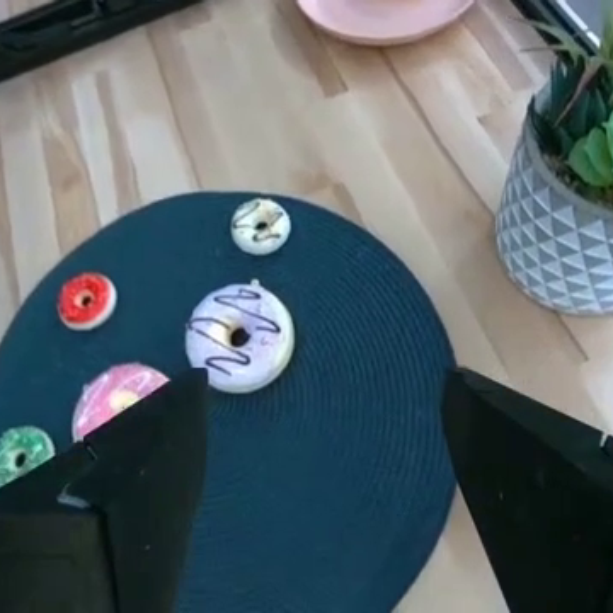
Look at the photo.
range to the cream donut at <240, 331> from gripper tips (centimetres) ... 32
tool tip to the white donut at <259, 220> (centimetres) ... 37
